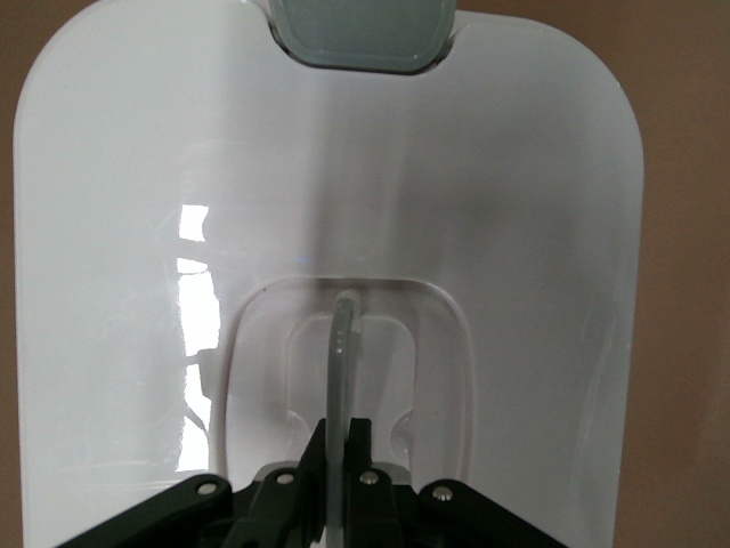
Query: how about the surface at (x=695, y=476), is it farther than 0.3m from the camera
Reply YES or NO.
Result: YES
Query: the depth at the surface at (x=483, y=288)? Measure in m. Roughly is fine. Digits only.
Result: 0.22
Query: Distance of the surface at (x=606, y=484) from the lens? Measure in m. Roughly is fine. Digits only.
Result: 0.24
